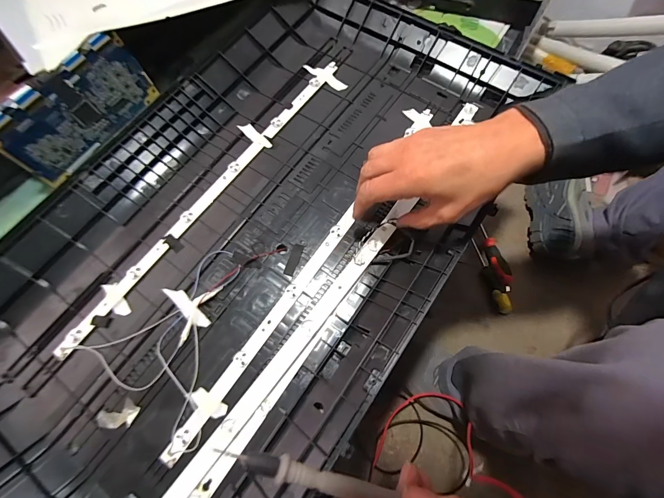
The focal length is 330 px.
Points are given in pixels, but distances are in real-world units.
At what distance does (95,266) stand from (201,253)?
0.123 m

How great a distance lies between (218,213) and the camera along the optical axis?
1.329ft

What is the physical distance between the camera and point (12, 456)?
0.306 meters

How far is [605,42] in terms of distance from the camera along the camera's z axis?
744mm

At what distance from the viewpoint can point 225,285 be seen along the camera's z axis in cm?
36.8

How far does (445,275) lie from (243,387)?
0.231 metres

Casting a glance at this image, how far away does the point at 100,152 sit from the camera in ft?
1.317

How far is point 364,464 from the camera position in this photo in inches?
21.36

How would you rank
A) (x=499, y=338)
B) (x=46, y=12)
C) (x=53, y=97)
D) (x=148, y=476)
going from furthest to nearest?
1. (x=499, y=338)
2. (x=46, y=12)
3. (x=53, y=97)
4. (x=148, y=476)

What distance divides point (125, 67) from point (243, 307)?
1.189ft

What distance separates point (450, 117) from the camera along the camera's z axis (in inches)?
17.55

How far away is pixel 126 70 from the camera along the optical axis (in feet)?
1.460

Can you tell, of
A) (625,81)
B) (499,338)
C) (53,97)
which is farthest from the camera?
(499,338)

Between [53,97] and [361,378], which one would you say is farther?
[53,97]

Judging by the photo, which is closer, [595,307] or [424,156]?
[424,156]

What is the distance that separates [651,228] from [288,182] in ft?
2.044

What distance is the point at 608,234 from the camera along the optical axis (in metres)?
0.618

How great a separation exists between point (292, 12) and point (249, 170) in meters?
0.281

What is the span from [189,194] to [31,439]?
0.291 metres

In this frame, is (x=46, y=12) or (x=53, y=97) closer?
(x=53, y=97)

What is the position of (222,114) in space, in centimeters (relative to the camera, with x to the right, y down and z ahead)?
(-15.0, -18.3, 45.3)

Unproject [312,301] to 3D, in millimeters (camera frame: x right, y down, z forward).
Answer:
(-21, 57, 360)

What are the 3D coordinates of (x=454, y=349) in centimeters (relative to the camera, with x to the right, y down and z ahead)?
(23.2, 19.1, 62.8)
